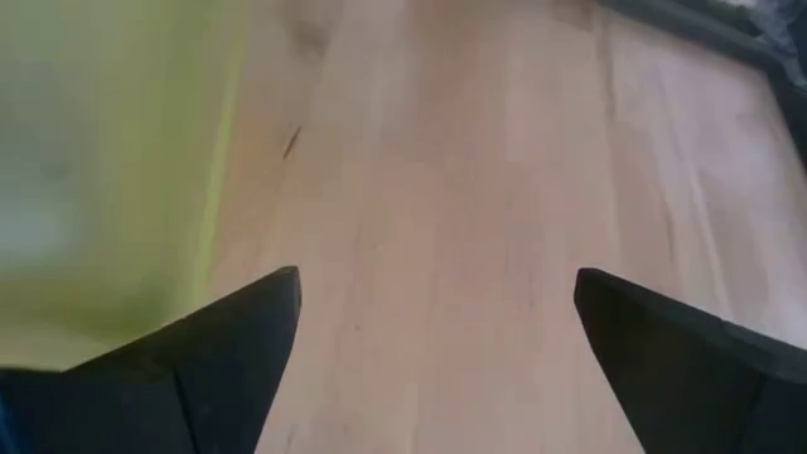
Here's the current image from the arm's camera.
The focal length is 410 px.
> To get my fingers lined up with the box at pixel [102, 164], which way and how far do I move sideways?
16.4 cm left
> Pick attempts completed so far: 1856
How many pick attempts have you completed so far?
1856 pick attempts
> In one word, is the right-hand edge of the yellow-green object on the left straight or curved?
Straight
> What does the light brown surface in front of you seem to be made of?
Wood planks or wood-look material
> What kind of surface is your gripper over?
My gripper is over a flat, light brown surface with a wood grain.
